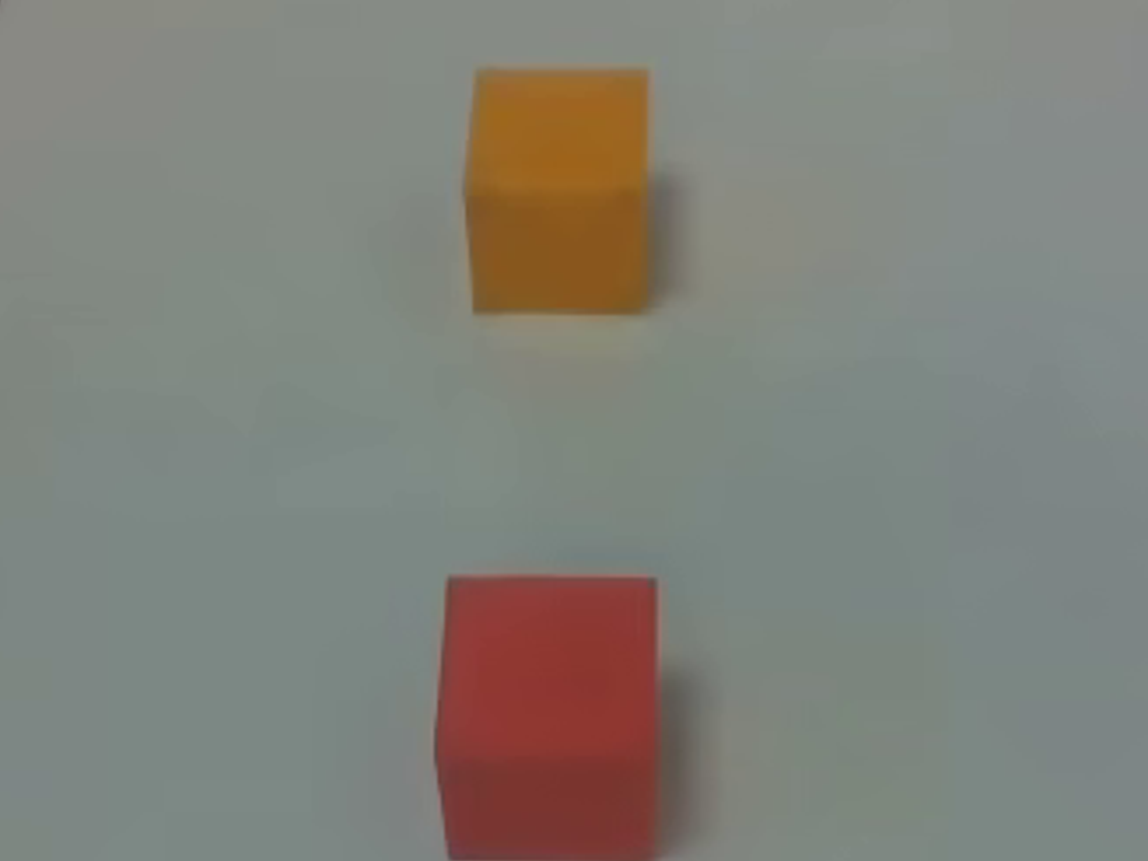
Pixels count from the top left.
**Question:** What's the z-distance of the red block at <551, 719> from the camera? [cm] Reply in plain English.
**Answer:** In this image, the depth of the red block at <551, 719> is roughly 39 centimeters.

**Question:** Width of the orange block at <558, 190> please. [cm] Reply in plain English.
**Answer:** Width-wise, the orange block at <558, 190> comes in at 4 centimeters.

